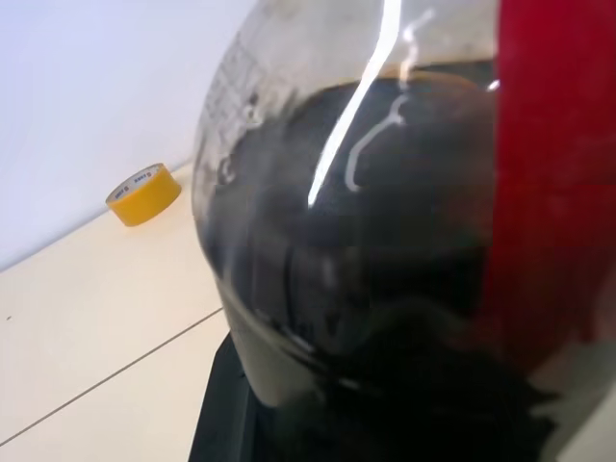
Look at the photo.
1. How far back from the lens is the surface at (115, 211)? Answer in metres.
0.463 m.
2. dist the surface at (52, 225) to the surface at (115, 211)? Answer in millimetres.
165 mm.
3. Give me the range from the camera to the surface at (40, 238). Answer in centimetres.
55.2 cm.
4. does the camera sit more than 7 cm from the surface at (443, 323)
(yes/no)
Yes.
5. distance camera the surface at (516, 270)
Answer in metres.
0.097 m.
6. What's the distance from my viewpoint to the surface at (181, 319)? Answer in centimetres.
26.6 cm.
